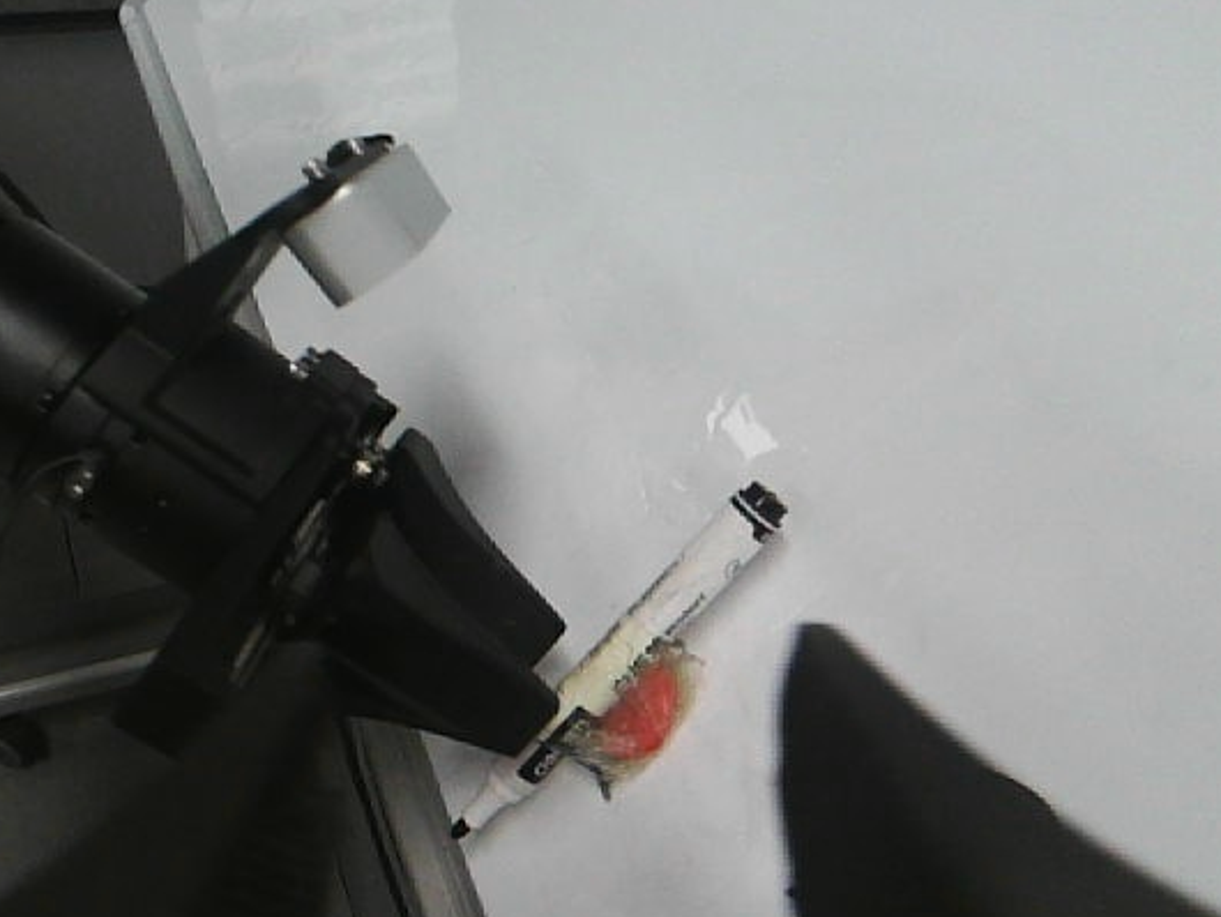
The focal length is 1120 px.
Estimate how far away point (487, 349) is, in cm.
43.5
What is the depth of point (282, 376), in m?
0.269
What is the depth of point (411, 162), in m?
0.266
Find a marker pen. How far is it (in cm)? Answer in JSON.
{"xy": [749, 519], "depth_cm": 30.7}
